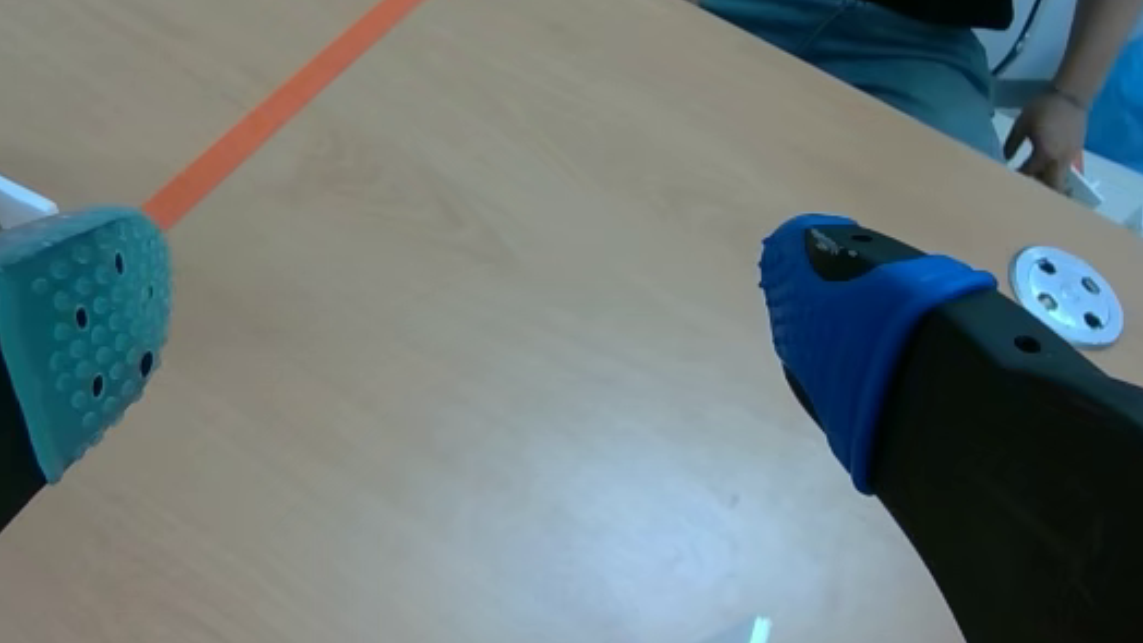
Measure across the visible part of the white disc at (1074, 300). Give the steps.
Real size ≈ 7.9 cm
Edges: (1018, 255), (1118, 335)
Size in pixels = √((1118 - 1018)² + (335 - 255)²) = 128 px
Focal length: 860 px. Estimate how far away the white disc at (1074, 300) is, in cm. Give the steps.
Distance from the camera = focal length × real size / size in pixels = 860 × 7.9 / 128 = 53.1 cm
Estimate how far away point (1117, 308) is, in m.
0.567
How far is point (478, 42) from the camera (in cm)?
57.2
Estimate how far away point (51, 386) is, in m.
0.101
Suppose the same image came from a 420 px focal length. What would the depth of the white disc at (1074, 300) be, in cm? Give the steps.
Distance from the camera = focal length × real size / size in pixels = 420 × 7.9 / 128 = 25.9 cm
